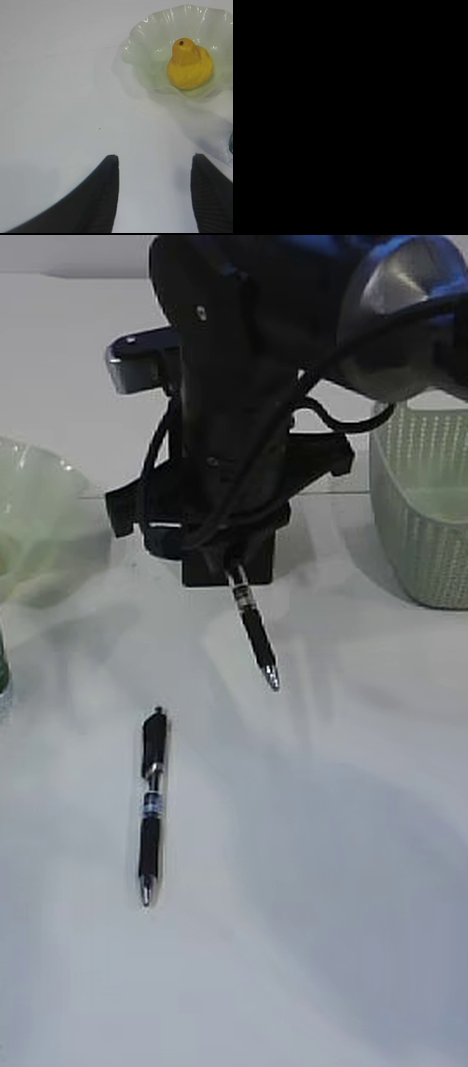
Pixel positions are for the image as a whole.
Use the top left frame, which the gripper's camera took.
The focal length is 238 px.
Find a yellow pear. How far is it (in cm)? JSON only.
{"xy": [190, 65], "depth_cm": 35.7}
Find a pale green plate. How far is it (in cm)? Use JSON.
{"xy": [145, 34], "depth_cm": 43.6}
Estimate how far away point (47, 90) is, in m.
0.427
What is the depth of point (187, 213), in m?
0.291
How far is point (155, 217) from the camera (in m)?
0.291
